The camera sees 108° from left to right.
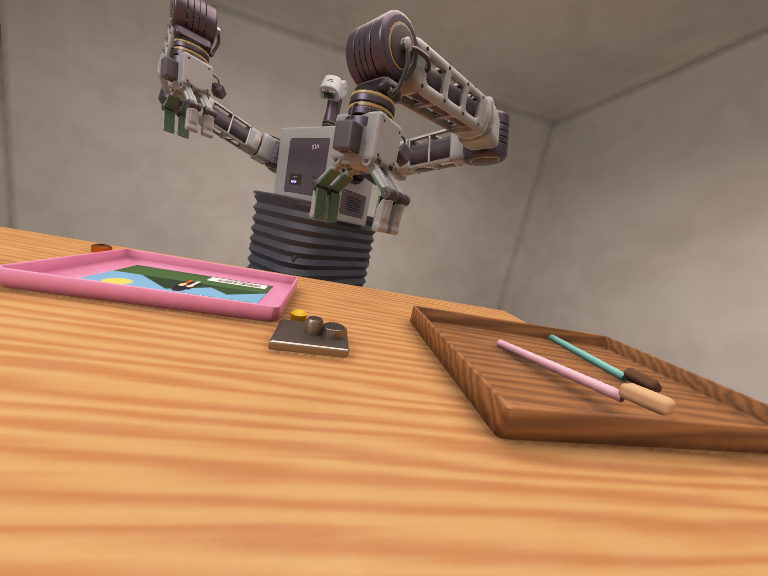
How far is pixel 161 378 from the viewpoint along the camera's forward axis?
10.87 inches

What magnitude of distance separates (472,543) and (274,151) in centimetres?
127.5

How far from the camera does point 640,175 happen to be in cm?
221.5

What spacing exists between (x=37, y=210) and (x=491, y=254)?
4708 mm

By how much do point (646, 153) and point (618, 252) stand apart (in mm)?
793

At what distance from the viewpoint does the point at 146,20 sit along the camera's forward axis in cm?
242.6

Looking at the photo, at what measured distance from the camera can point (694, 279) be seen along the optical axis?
5.862 feet

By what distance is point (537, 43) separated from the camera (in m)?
2.13

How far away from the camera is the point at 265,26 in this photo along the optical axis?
257.8cm

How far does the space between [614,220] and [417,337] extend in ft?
8.89

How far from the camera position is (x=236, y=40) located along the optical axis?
2.57 meters

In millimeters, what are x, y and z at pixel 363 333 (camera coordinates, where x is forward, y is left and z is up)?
(505, 37, -83)

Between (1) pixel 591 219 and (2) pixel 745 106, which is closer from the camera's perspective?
(2) pixel 745 106

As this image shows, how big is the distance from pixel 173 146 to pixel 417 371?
341.3cm

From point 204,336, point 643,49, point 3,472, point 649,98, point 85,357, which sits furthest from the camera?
point 649,98

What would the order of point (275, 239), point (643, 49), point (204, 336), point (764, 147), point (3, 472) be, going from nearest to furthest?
point (3, 472) < point (204, 336) < point (275, 239) < point (764, 147) < point (643, 49)

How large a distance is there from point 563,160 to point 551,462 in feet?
11.91

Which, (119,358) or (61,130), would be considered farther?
(61,130)

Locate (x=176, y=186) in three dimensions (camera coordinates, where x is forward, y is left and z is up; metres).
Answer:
(2.752, 2.058, 1.007)

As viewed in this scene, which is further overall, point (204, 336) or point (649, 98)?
point (649, 98)

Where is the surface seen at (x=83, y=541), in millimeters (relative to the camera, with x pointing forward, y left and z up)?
(144, 155, -131)

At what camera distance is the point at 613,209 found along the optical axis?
2385mm

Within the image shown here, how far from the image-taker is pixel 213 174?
2.78 m
